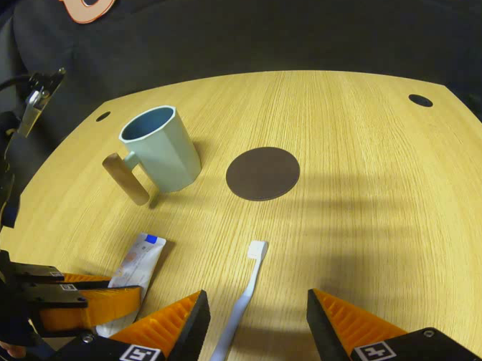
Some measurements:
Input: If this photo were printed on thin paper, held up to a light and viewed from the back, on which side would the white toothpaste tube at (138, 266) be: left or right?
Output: Right.
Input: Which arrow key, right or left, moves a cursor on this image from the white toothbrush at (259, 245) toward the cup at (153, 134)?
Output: Left.
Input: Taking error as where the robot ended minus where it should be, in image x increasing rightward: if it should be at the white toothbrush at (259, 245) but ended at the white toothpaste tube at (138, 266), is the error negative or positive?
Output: Negative.
